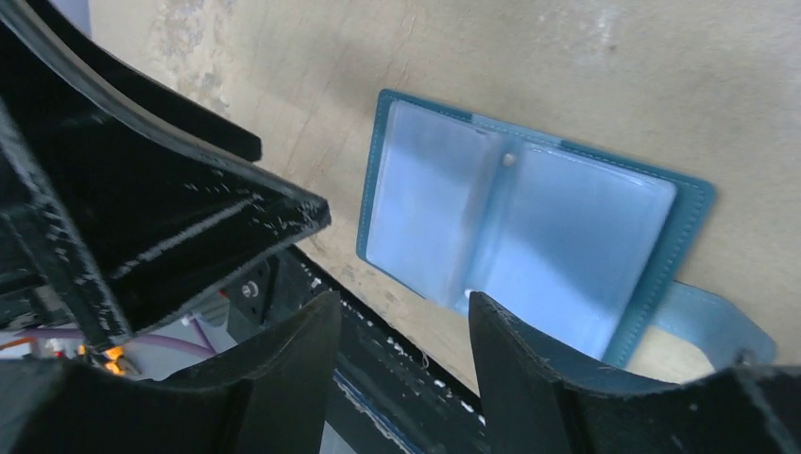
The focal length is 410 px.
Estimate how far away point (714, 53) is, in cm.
13.6
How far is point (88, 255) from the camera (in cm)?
10.8
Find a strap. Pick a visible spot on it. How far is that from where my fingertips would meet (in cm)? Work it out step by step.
Where the fingertips would meet: pixel (402, 305), depth ≈ 14.8 cm
Strap: pixel (696, 316), depth ≈ 15.7 cm
Ahead = object depth − fingertip depth = 15.7 − 14.8 = 0.9 cm
Right of the fingertips ≈ 11.3 cm
Down from the fingertips ≈ 0.6 cm
Total distance = √(ahead² + right² + down²) = √(0.9² + 11.3² + 0.6²) = 11.4 cm
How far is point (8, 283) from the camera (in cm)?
11.4
